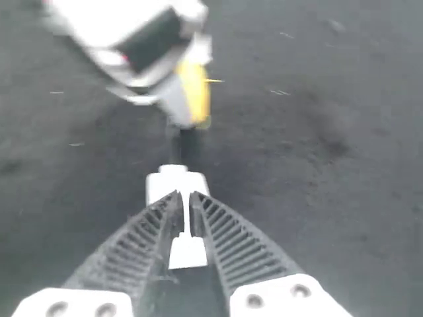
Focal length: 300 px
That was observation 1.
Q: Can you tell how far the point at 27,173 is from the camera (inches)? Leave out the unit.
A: 6.5
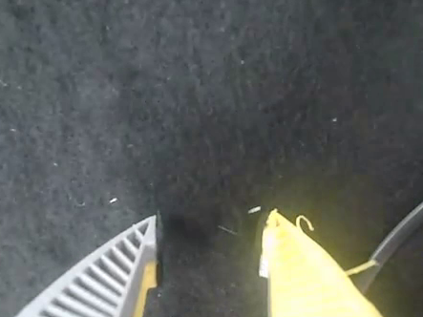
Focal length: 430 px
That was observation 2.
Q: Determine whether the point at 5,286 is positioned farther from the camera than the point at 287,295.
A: yes
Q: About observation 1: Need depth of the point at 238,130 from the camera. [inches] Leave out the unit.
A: 8.0
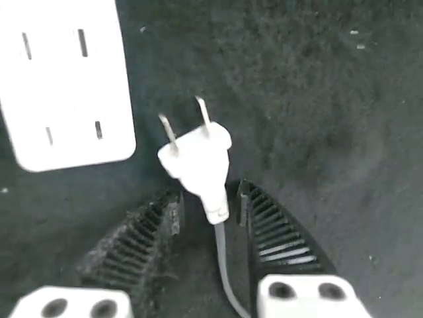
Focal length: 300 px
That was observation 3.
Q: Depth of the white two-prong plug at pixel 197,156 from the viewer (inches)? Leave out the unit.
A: 4.2
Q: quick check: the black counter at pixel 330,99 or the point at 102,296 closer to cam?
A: point at 102,296
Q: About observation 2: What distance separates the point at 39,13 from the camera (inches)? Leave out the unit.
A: 4.6
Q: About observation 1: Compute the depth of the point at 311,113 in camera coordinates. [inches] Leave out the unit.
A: 8.7
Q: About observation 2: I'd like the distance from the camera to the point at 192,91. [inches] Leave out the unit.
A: 4.8
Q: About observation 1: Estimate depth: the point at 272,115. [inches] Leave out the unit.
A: 8.4
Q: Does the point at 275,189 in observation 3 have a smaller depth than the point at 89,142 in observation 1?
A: yes
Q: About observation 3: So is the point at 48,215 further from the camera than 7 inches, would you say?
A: no
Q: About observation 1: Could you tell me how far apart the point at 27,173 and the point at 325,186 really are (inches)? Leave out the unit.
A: 7.1
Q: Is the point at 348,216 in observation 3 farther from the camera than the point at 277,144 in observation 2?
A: yes
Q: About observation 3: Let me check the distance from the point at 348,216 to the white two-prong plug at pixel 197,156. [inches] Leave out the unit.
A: 4.0
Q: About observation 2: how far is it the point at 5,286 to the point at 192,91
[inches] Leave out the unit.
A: 3.2
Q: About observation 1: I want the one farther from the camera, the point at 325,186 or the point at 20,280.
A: point at 325,186
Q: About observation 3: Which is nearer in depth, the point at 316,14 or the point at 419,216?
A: point at 316,14
